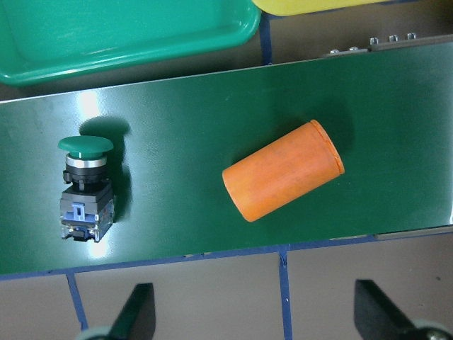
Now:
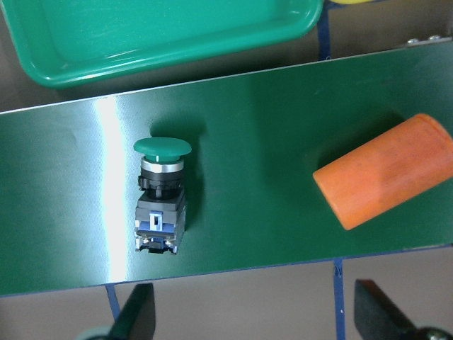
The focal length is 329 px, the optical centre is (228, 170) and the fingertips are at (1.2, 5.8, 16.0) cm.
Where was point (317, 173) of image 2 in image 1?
[225, 171]
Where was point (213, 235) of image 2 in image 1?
[140, 226]
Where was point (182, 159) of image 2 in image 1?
[104, 156]
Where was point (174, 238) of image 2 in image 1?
[95, 227]
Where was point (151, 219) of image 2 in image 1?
[74, 210]
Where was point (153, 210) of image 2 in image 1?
[76, 202]
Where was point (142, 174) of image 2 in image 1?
[67, 169]
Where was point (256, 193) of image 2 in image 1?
[178, 187]
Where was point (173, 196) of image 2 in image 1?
[96, 189]
